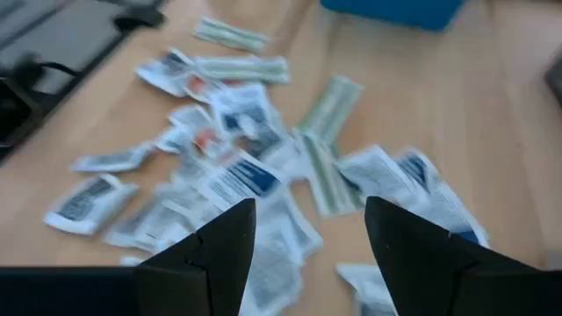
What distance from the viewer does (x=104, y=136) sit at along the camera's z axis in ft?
0.815

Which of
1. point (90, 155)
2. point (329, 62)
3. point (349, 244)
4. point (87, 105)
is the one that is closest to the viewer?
point (349, 244)

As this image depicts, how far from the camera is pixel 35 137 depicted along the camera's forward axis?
246 mm

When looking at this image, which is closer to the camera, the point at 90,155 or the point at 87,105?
the point at 90,155

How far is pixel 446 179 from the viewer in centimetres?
23.5

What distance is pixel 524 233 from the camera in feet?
0.694

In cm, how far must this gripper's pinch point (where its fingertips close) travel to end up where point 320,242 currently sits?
10.2

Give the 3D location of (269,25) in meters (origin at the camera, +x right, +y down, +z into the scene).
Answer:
(-0.017, -0.166, 0.353)

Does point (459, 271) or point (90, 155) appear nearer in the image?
point (459, 271)

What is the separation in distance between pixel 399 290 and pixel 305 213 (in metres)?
0.134

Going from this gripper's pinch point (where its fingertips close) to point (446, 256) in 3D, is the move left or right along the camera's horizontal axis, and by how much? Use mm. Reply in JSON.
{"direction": "right", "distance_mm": 25}

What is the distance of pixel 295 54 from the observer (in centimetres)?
32.2

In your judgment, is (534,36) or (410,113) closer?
(410,113)

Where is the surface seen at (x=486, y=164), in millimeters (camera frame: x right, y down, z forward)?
(178, 5, 245)

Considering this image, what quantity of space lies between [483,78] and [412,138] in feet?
0.441

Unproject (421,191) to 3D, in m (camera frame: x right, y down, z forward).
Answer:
(0.108, 0.026, 0.221)

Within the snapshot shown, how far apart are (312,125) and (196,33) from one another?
19.3 centimetres

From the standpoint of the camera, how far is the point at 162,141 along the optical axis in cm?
24.1

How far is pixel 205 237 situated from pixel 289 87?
24.1 cm

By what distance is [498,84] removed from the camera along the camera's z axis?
306mm

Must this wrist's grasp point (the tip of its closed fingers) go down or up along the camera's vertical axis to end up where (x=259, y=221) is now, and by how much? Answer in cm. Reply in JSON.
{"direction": "down", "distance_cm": 2.6}

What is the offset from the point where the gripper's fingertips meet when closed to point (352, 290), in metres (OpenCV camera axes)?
(0.035, 0.069, 0.076)

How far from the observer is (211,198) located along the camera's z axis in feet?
0.678

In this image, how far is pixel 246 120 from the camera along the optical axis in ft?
0.832

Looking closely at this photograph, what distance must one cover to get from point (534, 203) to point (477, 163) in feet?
0.163

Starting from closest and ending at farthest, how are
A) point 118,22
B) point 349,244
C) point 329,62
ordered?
point 349,244 < point 329,62 < point 118,22

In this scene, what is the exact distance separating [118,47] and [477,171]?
1.270 ft
